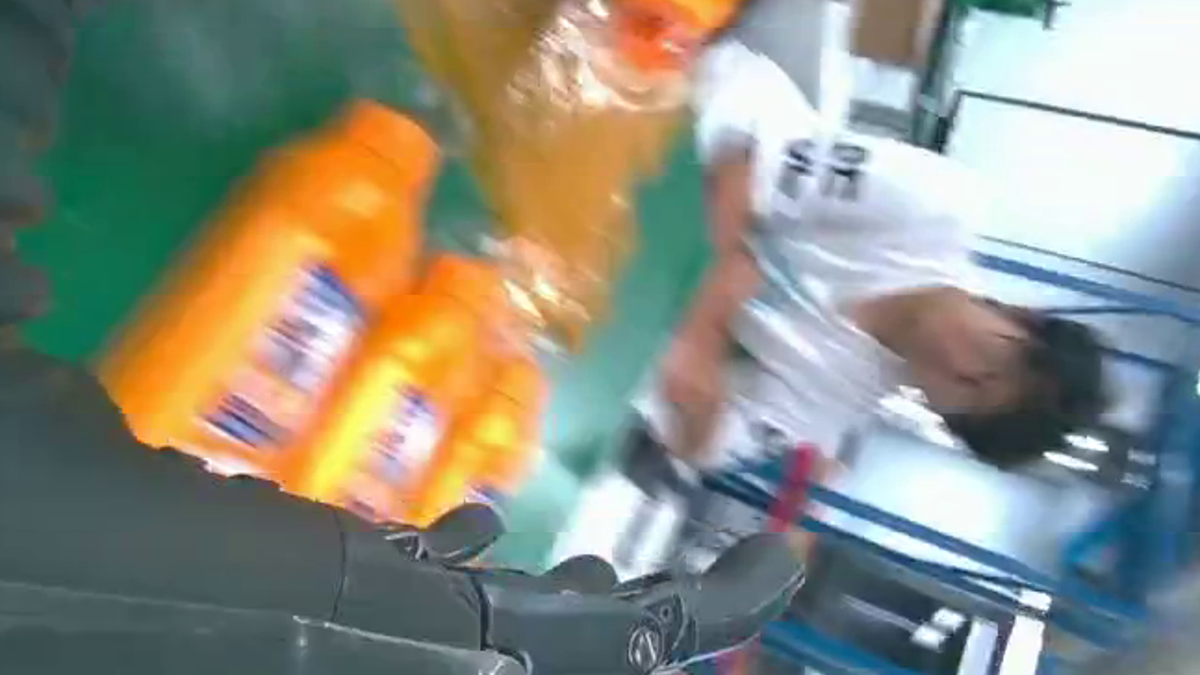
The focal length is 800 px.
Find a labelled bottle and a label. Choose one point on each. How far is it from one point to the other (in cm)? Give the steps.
Labelled bottle: pixel (485, 457), depth ~ 53.6 cm
Label: pixel (260, 410), depth ~ 32.2 cm
Offset in the image plane ~ 7.5 cm
Depth offset = 53.6 - 32.2 = 21.4 cm
Distance = sqrt(offset in the image plane**2 + depth offset**2) = sqrt(7.5**2 + 21.4**2) = 22.7 cm
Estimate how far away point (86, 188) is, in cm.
29.1
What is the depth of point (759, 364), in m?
1.273
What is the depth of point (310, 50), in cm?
36.3
